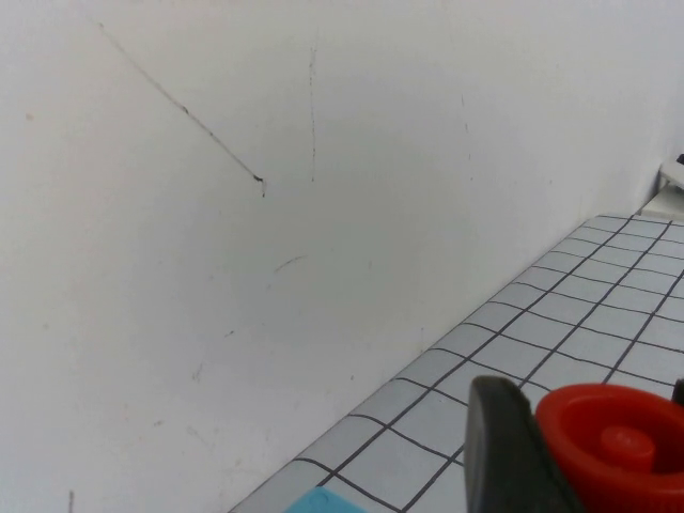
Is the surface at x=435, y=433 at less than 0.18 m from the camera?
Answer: no
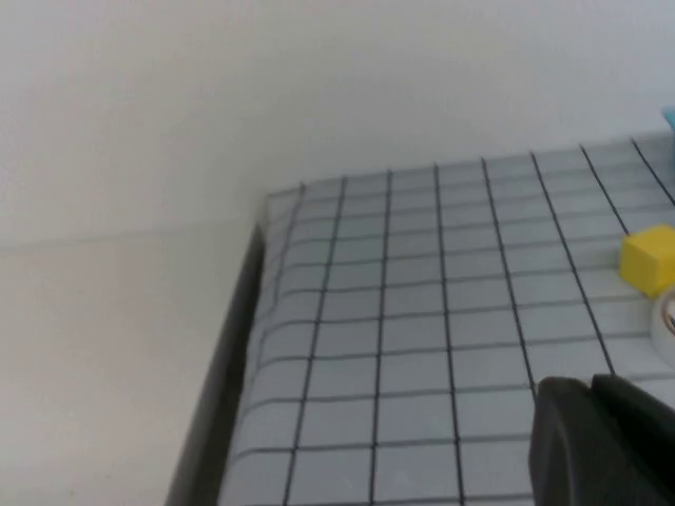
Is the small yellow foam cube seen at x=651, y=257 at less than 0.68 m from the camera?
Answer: yes
